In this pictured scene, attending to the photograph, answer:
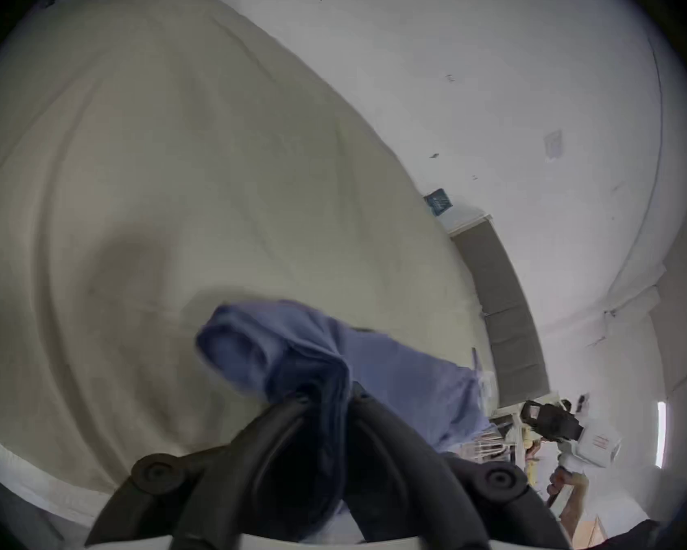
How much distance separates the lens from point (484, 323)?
3.433ft

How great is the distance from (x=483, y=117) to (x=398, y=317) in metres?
1.212

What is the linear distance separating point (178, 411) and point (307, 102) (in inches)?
20.15

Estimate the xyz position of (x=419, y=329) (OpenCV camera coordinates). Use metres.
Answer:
(0.128, 0.091, 0.368)

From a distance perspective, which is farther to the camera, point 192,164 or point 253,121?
point 253,121

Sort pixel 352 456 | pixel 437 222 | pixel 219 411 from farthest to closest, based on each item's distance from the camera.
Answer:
pixel 437 222 → pixel 219 411 → pixel 352 456

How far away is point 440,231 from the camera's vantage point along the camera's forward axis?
110.9 cm

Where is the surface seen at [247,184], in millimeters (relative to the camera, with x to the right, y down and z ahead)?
(-82, -79, 179)

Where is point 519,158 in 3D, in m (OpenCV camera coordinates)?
(1.060, -0.716, 1.014)

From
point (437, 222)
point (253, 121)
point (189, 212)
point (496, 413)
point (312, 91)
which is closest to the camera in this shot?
point (189, 212)

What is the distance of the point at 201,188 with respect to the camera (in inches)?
5.53

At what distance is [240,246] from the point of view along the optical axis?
0.153m

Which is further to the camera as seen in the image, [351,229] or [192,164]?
[351,229]

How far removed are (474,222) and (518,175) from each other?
45.8cm

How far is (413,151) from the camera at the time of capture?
1076 mm

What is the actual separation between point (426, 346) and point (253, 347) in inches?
13.30

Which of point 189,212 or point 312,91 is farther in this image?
point 312,91

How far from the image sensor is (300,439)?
0.075 m

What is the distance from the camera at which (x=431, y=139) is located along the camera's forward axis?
1.009 metres

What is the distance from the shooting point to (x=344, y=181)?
0.346 meters

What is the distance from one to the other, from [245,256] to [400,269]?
0.295m

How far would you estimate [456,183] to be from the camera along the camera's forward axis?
122.4cm

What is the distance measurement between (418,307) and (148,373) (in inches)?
15.74
